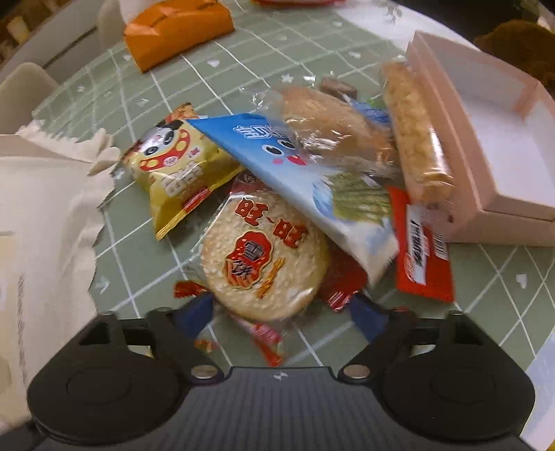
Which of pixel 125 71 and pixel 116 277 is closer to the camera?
pixel 116 277

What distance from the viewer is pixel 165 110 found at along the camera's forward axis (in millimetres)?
242

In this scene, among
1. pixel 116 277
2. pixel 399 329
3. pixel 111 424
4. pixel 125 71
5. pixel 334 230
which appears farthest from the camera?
pixel 125 71

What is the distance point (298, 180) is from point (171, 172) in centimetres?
10.1

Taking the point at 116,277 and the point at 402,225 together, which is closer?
the point at 402,225

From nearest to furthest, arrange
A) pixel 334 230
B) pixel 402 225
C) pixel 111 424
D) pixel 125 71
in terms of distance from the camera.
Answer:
pixel 111 424
pixel 334 230
pixel 402 225
pixel 125 71

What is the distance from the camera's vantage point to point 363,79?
23.3 cm

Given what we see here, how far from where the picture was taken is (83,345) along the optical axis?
58mm

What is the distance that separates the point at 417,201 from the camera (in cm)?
14.8

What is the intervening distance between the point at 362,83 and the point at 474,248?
0.641 feet

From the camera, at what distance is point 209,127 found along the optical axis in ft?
0.500

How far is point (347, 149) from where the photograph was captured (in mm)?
155

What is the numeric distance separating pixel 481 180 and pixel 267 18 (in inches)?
15.46

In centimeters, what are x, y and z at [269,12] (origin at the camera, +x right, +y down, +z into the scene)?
(-2.0, -37.8, 31.9)

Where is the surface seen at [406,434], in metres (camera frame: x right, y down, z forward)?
(0.025, 0.040, 0.036)

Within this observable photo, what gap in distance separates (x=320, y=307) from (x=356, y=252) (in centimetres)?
5.2

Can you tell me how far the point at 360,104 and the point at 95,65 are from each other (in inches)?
17.78

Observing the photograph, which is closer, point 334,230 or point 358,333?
point 334,230

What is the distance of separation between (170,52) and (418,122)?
13.26 inches

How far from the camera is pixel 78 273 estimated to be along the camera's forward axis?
0.587ft

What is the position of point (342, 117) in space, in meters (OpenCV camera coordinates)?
(0.041, -0.078, 0.157)

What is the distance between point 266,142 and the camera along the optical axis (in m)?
0.155

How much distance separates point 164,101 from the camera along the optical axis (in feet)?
0.817
